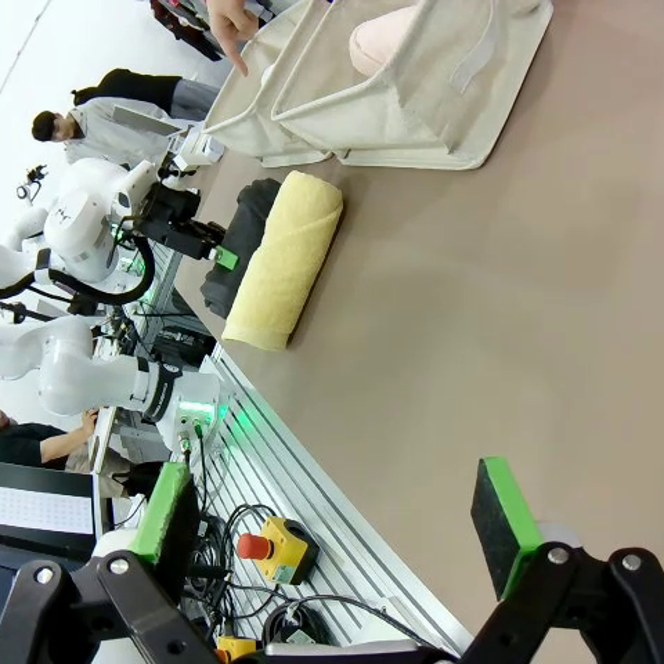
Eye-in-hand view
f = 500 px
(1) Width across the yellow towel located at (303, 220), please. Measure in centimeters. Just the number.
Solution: 7.5
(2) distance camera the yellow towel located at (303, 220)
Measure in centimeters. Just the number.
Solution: 55.7
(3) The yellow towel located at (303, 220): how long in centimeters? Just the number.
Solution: 20.7
